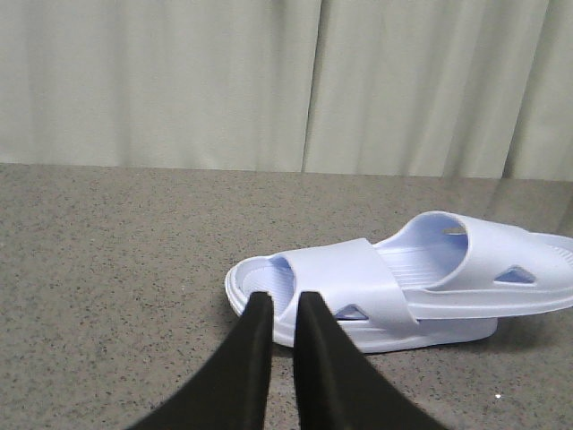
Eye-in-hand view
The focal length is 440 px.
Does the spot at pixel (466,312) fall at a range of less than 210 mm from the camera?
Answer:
no
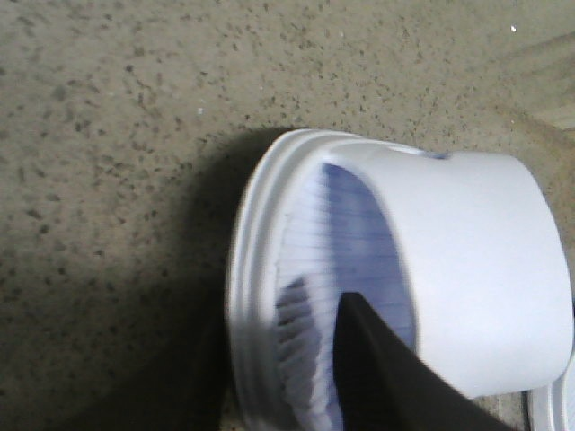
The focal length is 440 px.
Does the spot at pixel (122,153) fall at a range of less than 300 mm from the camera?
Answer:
yes
